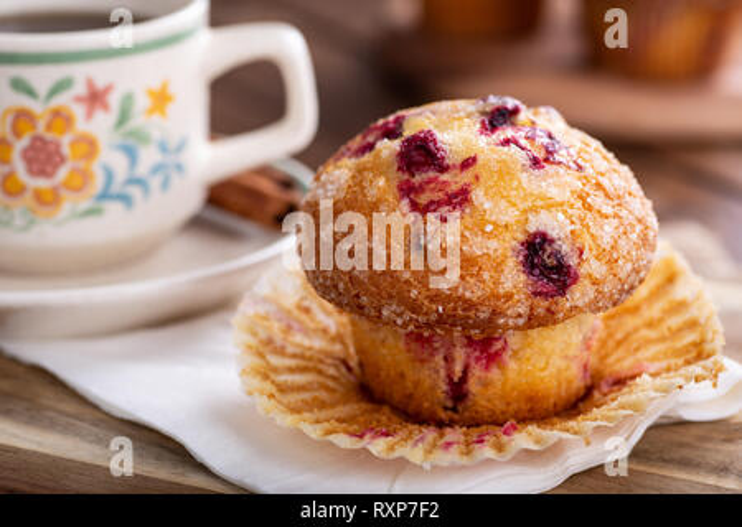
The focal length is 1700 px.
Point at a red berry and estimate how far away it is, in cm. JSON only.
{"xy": [546, 265], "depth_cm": 37.5}
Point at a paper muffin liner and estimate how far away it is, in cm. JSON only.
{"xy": [350, 419], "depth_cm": 40.3}
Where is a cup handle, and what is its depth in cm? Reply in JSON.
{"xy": [295, 93], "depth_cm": 49.9}
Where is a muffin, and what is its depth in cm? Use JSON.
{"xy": [503, 247], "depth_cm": 37.4}
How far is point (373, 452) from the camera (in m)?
0.38
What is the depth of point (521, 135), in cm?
38.9
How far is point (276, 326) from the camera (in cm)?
43.3
